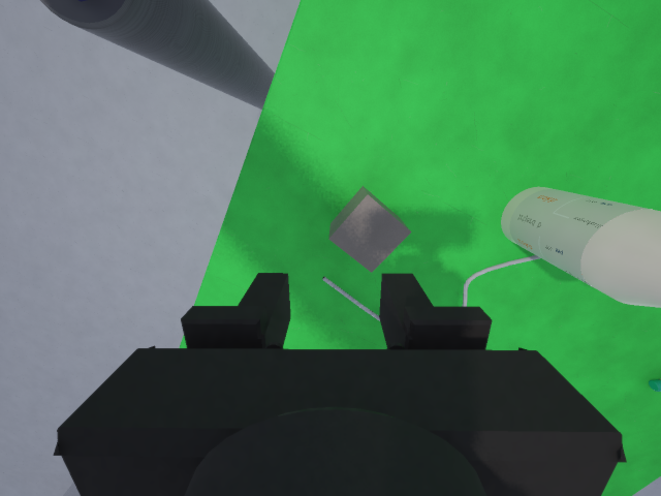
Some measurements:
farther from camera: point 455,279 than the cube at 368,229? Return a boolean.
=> True
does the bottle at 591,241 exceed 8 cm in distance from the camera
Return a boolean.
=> True
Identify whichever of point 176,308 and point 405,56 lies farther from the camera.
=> Point 176,308.
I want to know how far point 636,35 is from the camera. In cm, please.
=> ~21.4 cm.
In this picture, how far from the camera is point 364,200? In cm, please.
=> ~21.8 cm.
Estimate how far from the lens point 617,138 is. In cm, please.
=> ~24.0 cm.
